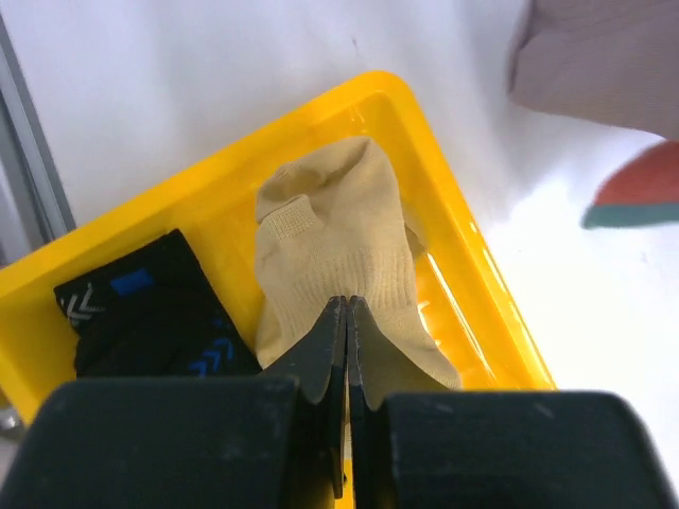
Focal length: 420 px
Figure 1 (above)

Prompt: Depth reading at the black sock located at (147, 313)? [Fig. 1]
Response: Roughly 23.2 cm.

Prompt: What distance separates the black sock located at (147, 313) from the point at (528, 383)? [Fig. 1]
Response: That's roughly 21.4 cm.

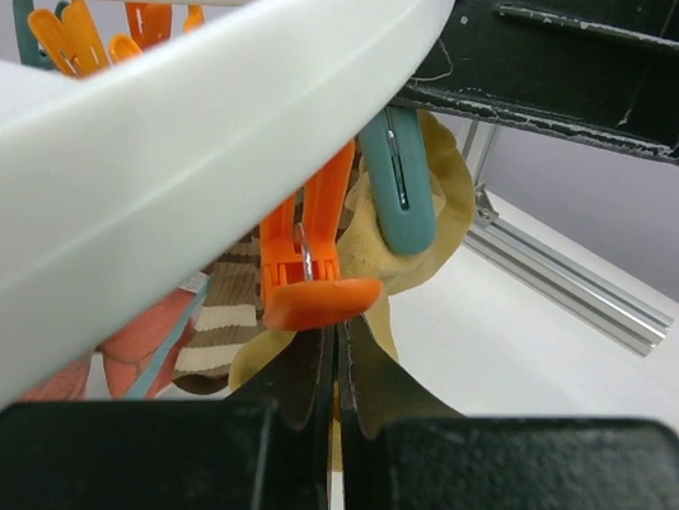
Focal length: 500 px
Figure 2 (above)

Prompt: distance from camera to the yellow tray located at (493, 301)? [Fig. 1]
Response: Roughly 21.0 cm.

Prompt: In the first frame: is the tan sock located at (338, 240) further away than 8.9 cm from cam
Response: Yes

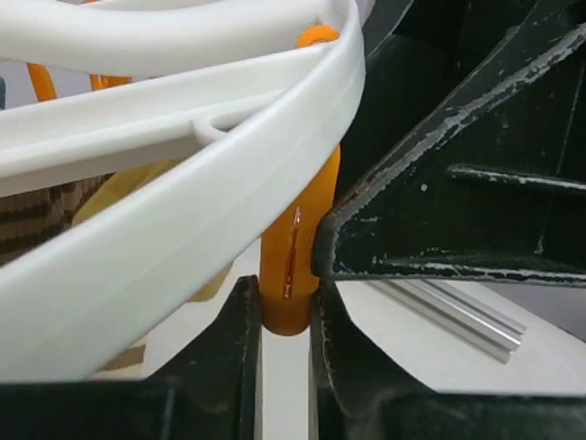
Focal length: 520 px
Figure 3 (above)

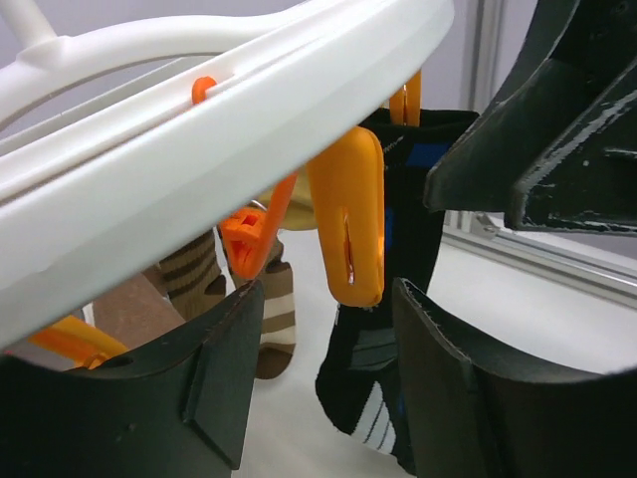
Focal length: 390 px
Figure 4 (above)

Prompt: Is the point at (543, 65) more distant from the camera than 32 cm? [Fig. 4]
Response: No

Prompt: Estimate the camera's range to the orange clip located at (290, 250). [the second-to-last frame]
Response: Looks like 12.0 cm.

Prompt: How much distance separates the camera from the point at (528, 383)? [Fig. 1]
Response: Around 22.4 cm.

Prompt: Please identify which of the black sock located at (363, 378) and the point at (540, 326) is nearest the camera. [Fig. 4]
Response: The black sock located at (363, 378).

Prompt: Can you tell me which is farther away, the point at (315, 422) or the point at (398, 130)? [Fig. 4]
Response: The point at (315, 422), by depth.

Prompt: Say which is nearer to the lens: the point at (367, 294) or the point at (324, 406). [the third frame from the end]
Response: The point at (324, 406) is the nearer one.

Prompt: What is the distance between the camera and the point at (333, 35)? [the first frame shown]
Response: The depth is 25.1 cm.

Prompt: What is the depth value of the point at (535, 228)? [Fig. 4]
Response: I'd say 10.4 cm.

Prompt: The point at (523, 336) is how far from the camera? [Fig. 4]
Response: It's 53.0 cm away.

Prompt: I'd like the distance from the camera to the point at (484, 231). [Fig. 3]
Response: Approximately 12.5 cm.

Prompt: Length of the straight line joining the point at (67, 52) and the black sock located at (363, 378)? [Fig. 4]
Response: approx 26.4 cm

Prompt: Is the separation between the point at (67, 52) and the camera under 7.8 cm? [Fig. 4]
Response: No

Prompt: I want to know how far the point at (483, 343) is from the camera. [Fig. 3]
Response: 67.7 cm or so.

